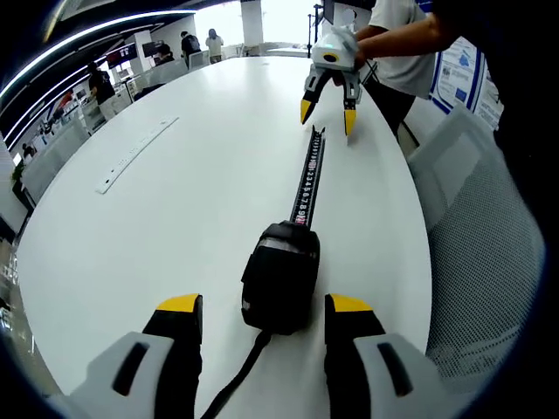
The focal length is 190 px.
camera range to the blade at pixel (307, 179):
26.1 centimeters
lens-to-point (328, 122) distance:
37.2 centimeters
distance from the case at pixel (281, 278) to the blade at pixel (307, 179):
18.3 centimeters
